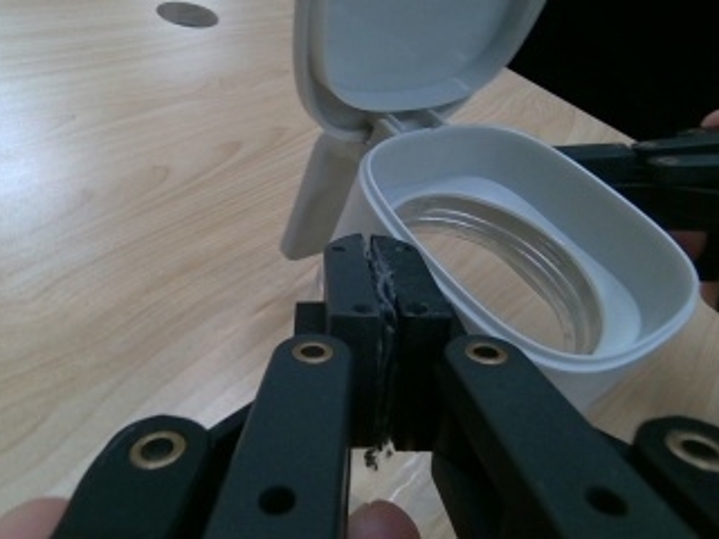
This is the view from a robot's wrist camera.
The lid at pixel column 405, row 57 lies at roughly 6.0 in from the camera.
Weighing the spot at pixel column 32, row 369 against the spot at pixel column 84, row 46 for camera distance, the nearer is the spot at pixel column 32, row 369.
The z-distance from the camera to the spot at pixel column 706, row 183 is 6.0 in.
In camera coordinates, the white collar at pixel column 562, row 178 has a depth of 6.2 in.
